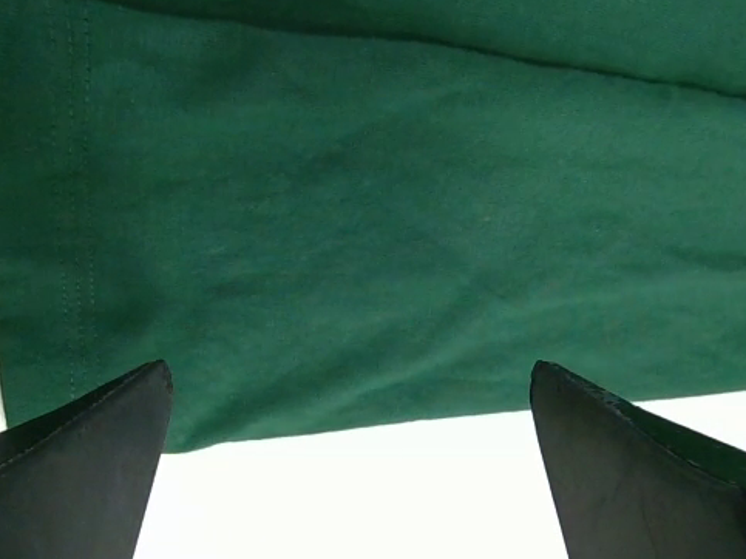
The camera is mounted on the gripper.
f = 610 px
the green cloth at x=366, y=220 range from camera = 6 in
